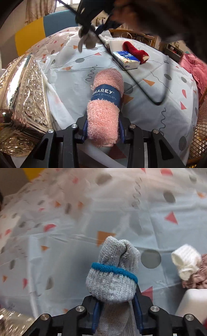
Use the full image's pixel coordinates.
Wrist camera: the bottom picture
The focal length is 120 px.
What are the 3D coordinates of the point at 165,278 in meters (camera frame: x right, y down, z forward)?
(0.086, 0.036, 0.145)

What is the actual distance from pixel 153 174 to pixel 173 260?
19.1 cm

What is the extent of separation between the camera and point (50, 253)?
0.221 meters

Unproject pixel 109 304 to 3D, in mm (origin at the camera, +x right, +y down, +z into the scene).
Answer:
(5, 45, 94)

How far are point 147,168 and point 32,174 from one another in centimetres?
76.5

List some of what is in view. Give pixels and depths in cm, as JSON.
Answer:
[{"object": "mauve scrunchie", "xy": [204, 274], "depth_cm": 9.5}]

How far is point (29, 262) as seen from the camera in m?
0.216

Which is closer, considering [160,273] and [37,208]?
[160,273]

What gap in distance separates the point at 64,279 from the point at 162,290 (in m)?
0.150

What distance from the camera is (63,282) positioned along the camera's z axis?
7.19 inches

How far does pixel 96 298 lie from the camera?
0.303 ft

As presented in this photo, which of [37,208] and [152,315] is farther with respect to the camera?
[37,208]

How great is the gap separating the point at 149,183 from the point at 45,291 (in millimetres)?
277

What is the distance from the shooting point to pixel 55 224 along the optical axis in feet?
0.884

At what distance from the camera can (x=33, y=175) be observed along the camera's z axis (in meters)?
0.564

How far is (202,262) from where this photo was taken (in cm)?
10.2

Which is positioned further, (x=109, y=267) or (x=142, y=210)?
(x=142, y=210)

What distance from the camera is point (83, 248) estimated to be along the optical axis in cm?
18.3
